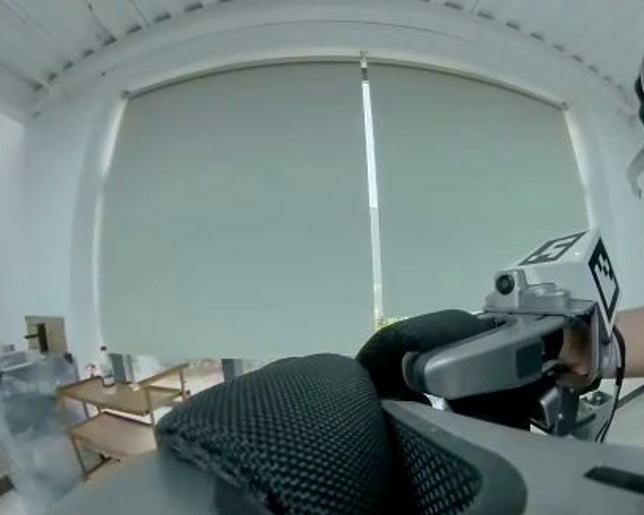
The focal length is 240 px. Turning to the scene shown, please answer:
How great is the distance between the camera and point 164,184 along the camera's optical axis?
146.9cm

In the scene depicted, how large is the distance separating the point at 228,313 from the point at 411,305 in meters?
1.059

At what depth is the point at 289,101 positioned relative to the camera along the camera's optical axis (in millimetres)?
1488

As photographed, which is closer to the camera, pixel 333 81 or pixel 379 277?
pixel 379 277

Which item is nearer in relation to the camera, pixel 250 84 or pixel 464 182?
pixel 464 182

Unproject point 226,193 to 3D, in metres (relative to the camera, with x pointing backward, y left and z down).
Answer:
(-1.428, 0.581, -0.390)

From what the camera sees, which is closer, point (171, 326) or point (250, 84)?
point (171, 326)

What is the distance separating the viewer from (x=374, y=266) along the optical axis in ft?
4.335

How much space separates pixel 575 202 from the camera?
4.261 feet

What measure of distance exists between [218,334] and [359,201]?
1.126 metres

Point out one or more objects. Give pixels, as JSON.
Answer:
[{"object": "low wooden shelf", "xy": [122, 400]}]

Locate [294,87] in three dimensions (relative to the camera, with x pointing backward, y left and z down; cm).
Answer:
(-150.3, 22.1, -117.0)

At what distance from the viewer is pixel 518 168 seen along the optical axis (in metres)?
1.355

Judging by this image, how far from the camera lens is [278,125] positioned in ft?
4.814

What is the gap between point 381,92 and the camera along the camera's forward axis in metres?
1.470

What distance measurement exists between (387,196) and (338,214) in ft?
1.020

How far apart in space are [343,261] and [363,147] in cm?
72.5

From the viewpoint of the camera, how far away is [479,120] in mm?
1415
